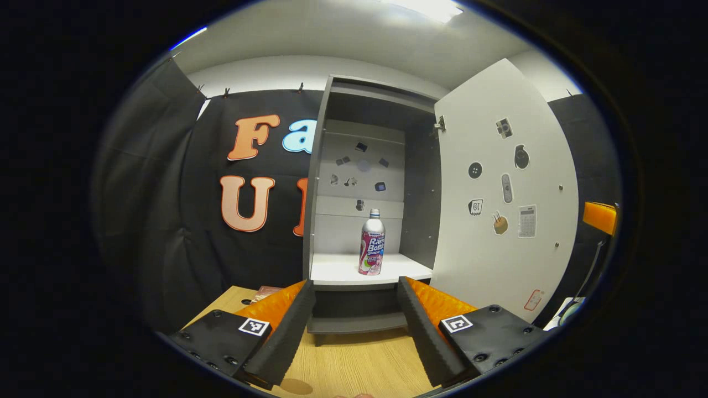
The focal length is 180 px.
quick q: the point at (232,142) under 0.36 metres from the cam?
nope
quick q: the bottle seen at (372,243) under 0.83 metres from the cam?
yep
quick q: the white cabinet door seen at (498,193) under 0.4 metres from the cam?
yep
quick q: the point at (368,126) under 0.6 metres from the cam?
nope
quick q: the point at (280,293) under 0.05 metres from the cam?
nope
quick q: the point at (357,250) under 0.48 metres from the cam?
nope
